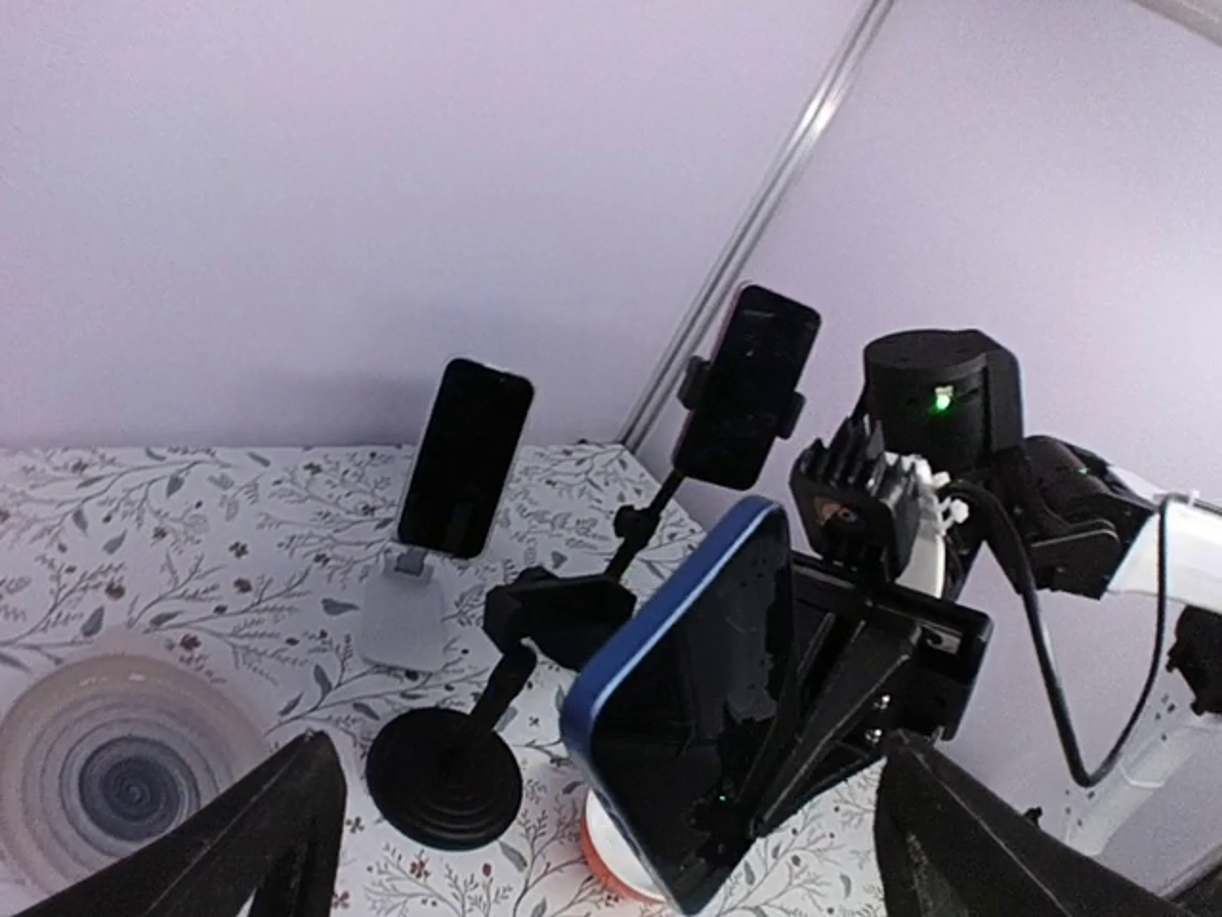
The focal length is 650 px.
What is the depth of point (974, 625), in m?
0.201
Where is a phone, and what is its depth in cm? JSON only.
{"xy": [464, 459], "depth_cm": 47.1}
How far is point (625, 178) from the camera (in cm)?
69.5
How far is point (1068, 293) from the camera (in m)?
0.599
